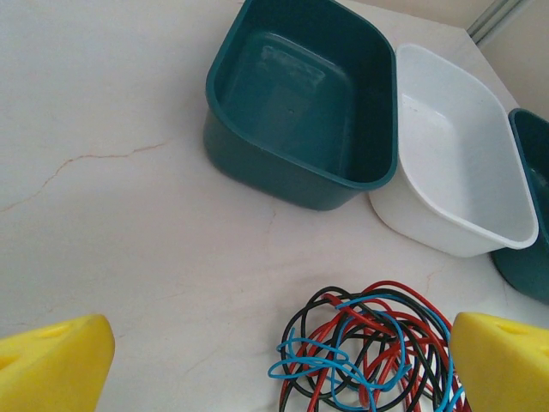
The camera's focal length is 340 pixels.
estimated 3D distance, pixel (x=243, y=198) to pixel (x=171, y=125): 8.8 cm
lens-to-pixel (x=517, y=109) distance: 42.4 cm
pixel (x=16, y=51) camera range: 26.2 cm
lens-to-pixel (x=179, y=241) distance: 24.2 cm
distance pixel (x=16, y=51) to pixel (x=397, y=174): 32.0 cm
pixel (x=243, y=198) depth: 27.9 cm
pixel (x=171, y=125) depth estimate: 28.5 cm
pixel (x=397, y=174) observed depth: 28.3 cm
